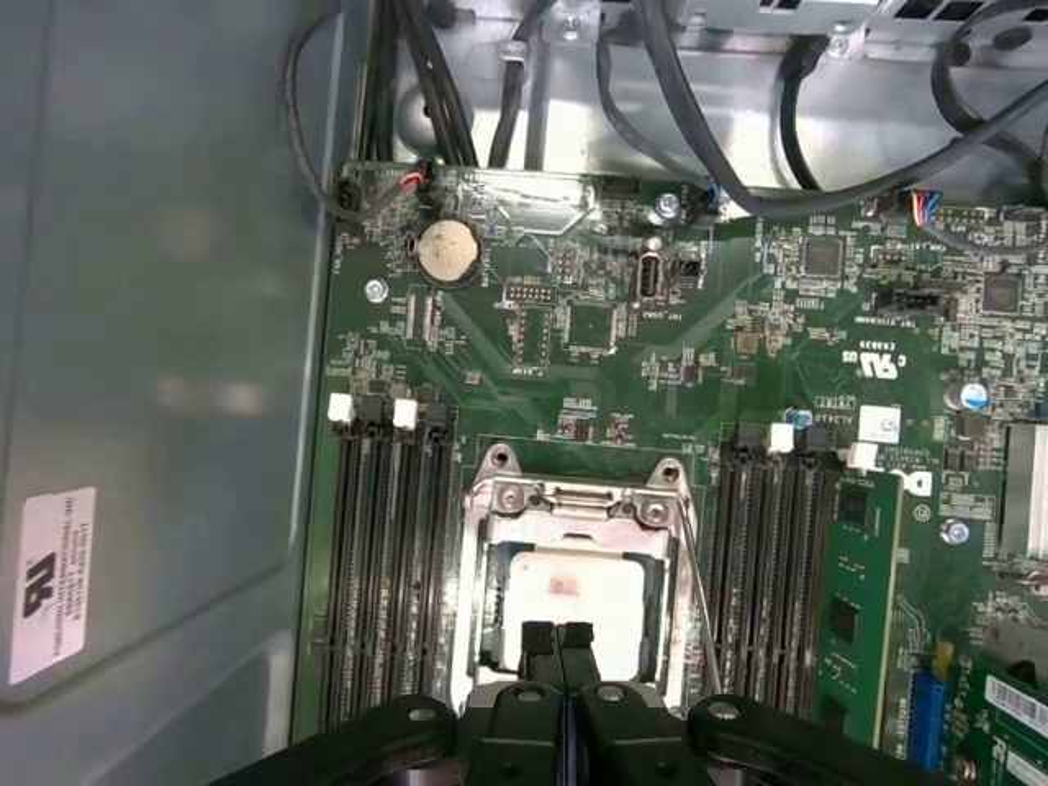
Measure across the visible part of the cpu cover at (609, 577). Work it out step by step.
True size ≈ 7.9 cm
Opposite edges: (459, 573), (701, 580)
Size in the image = √((701 − 459)² + (580 − 573)²) = 242 px
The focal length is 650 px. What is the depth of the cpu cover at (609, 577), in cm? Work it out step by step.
Depth = focal length × true size ÷ size in the image = 650 × 7.9 ÷ 242 = 21.2 cm
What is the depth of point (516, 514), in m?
0.207
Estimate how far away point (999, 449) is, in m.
0.208
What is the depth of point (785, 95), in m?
0.219
